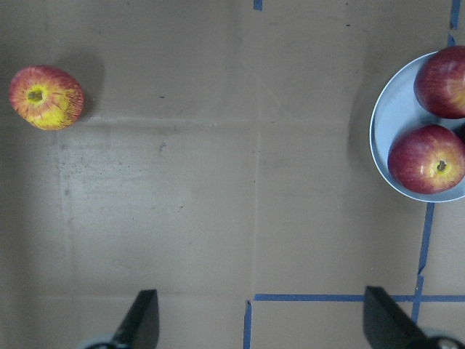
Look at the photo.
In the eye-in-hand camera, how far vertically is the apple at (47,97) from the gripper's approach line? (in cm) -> 12.1 centimeters up
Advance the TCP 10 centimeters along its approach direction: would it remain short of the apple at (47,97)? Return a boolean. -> true
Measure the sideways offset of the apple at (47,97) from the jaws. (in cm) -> 21.0 centimeters left
